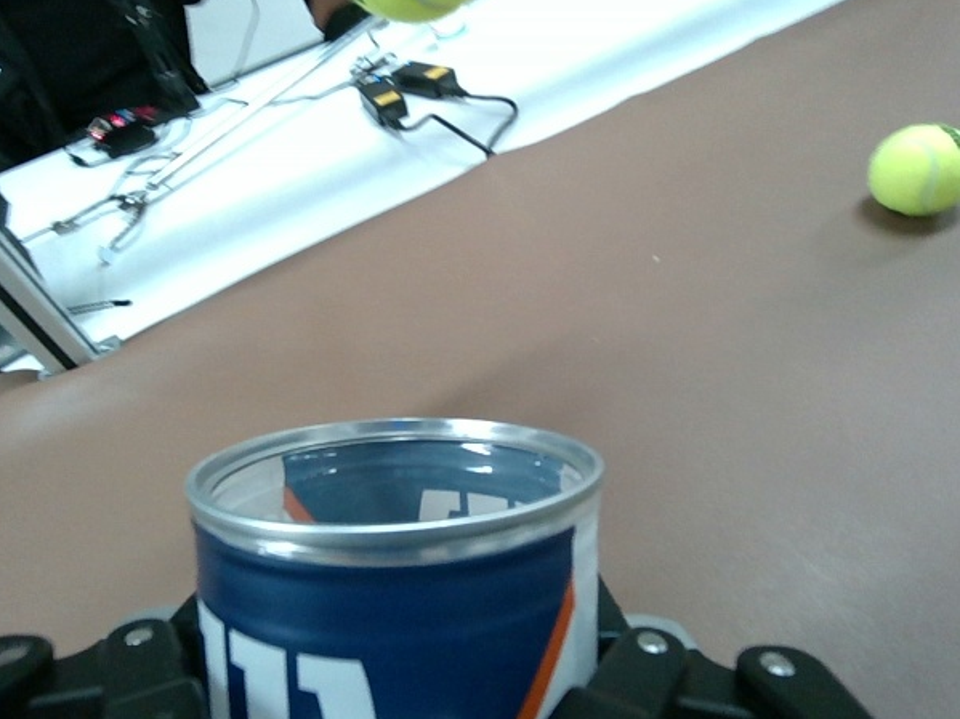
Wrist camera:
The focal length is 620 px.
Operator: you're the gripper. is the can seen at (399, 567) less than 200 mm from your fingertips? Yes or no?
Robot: yes
